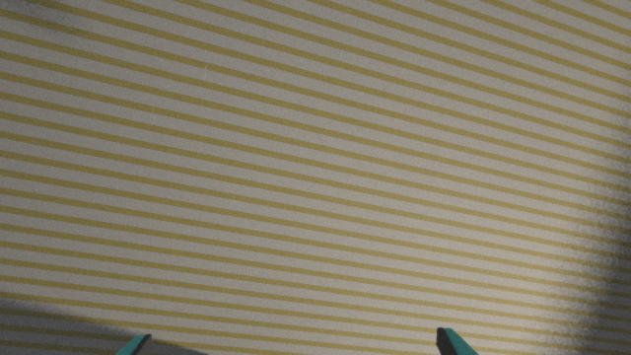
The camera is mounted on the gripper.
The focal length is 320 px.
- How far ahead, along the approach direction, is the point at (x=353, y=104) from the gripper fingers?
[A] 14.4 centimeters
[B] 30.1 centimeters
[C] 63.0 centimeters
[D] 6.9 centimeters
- [A] 14.4 centimeters
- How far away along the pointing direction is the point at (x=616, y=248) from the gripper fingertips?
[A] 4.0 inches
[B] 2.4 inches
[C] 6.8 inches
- [C] 6.8 inches
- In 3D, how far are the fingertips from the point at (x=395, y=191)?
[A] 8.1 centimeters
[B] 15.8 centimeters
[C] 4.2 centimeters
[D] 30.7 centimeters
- [B] 15.8 centimeters
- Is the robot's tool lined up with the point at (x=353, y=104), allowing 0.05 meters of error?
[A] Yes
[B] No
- [B] No
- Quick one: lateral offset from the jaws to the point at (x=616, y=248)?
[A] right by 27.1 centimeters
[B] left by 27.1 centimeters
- [A] right by 27.1 centimeters
